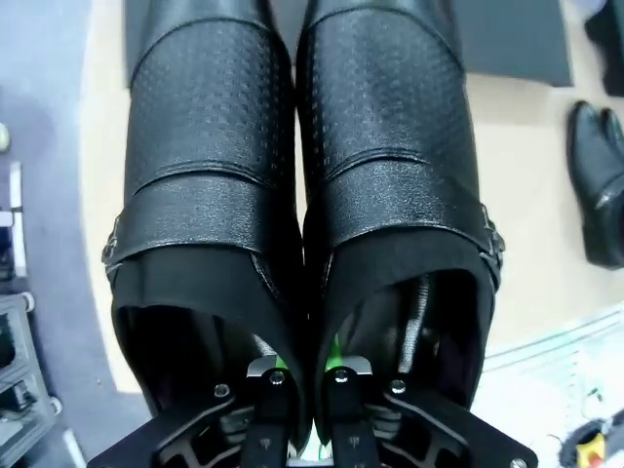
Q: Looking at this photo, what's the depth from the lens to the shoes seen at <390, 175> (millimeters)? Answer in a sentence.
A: Its depth is about 108 millimeters.
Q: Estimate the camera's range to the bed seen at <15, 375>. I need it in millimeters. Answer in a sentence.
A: I can't see the bed here.
